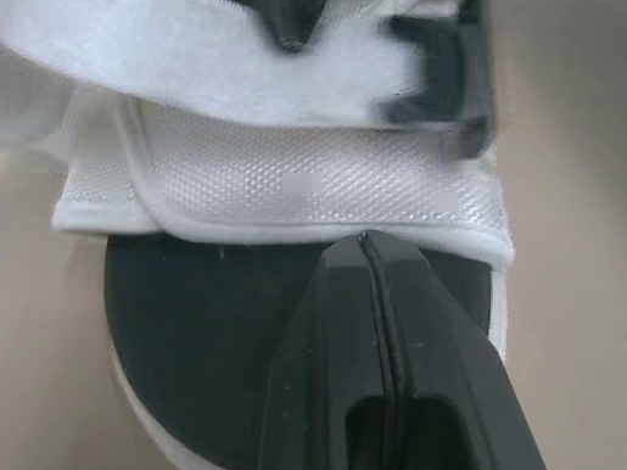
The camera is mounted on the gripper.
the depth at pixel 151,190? About 10.6 centimeters
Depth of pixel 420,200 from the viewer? About 9.9 centimeters
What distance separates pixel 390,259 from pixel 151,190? About 5.8 centimeters
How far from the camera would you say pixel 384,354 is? About 6.3 centimeters
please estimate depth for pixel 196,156 About 10.4 centimeters
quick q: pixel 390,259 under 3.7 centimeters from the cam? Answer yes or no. No
